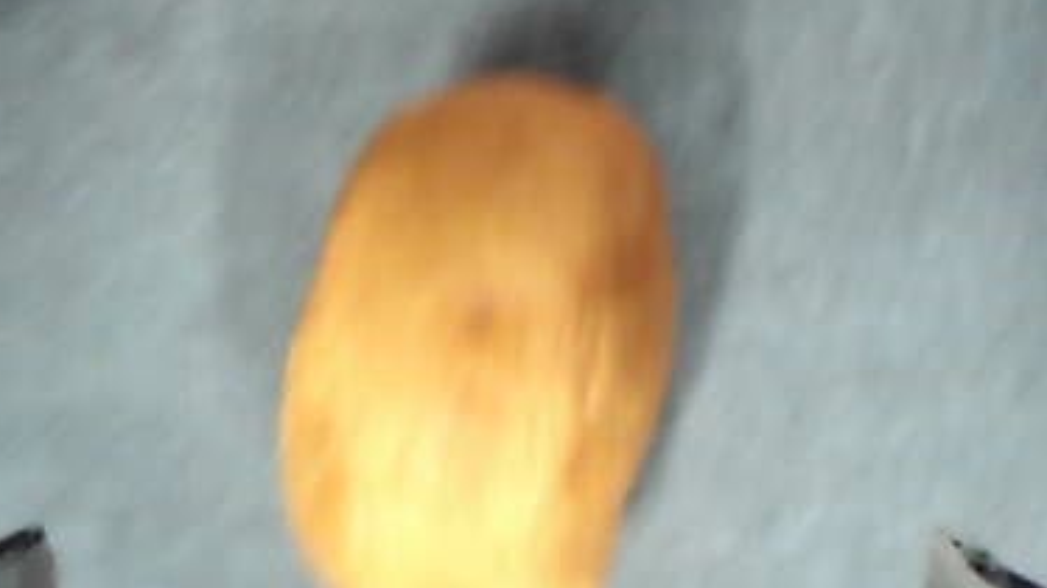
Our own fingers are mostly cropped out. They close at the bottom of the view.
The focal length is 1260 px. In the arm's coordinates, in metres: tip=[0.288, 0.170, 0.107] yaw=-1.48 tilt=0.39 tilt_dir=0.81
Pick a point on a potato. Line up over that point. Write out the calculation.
Potato: at (482, 337)
Where the gripper would land: (606, 469)
Gap right in the image: about -0.016 m
Gap up in the image: about 0.021 m
Image right, in the arm's axes = (cos(yaw), sin(yaw)) = (cos(-1.48), sin(-1.48)) = (0.091, -0.996)
Image up, in the arm's axes = (-sin(yaw), cos(yaw)) = (0.996, 0.091)
Move = gap right * image right + gap up * image up = -0.016 * (0.091, -0.996) + 0.021 * (0.996, 0.091) = (0.019, 0.018) m
Goal = tip + move = (0.288, 0.170) + (0.019, 0.018) = (0.307, 0.188) m
Length of the move = sqrt(0.019^2 + 0.018^2) = 0.026 m
Already lined up (within 0.02 m)? 0.026 >= 0.02, so no
